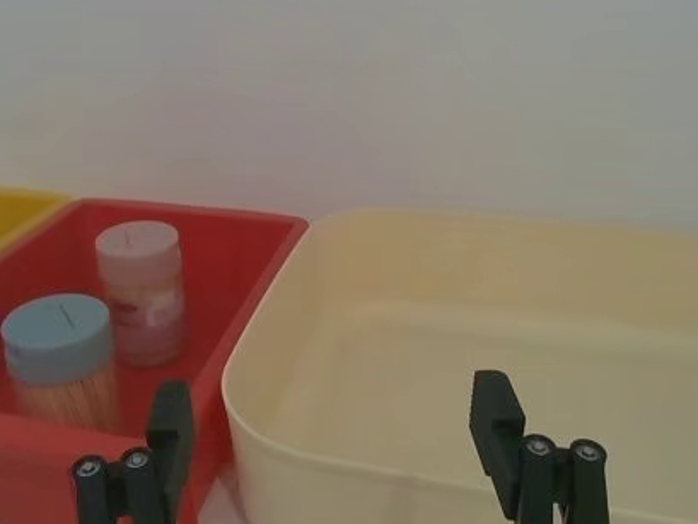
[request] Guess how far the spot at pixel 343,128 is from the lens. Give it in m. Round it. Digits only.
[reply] 0.47
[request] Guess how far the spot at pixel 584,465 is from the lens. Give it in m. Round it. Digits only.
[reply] 0.14
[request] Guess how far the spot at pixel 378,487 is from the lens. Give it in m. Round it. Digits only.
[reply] 0.23
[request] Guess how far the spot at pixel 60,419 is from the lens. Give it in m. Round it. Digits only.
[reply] 0.30
